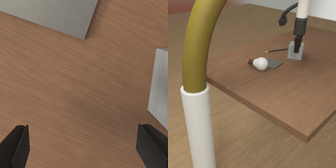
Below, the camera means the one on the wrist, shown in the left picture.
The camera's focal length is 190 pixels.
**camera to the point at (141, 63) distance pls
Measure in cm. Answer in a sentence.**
The distance between the lens and the point at (141, 63) is 18.1 cm.

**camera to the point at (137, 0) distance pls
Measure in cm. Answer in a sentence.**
The distance between the lens and the point at (137, 0) is 16.3 cm.

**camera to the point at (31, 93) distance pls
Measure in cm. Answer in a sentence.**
The distance between the lens and the point at (31, 93) is 18.0 cm.

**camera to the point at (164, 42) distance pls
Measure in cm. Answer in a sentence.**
The distance between the lens and the point at (164, 42) is 17.8 cm.

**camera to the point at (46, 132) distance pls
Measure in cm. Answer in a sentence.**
The distance between the lens and the point at (46, 132) is 19.5 cm.

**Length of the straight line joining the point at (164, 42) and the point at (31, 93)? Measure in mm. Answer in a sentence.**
A string stretched from the point at (164, 42) to the point at (31, 93) would measure 135 mm.

